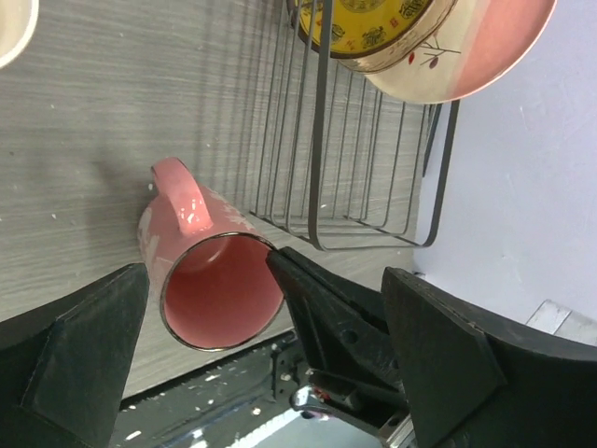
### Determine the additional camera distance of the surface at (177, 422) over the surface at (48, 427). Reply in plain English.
With the surface at (48, 427) set to zero depth, the surface at (177, 422) sits at 32.1 centimeters.

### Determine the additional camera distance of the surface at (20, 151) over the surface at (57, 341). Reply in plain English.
With the surface at (57, 341) set to zero depth, the surface at (20, 151) sits at 17.9 centimeters.

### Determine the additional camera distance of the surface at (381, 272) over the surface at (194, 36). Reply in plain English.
With the surface at (194, 36) set to zero depth, the surface at (381, 272) sits at 32.3 centimeters.

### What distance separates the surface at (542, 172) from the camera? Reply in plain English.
The surface at (542, 172) is at a depth of 64.0 centimeters.

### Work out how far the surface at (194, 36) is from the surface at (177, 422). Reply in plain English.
Taking depth into account, the surface at (194, 36) and the surface at (177, 422) are 37.2 centimeters apart.

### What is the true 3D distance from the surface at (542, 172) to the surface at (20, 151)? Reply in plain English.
Between the surface at (542, 172) and the surface at (20, 151), the distance is 67.9 centimeters.

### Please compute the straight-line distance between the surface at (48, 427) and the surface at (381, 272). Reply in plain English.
A string stretched from the surface at (48, 427) to the surface at (381, 272) would measure 62.0 centimeters.

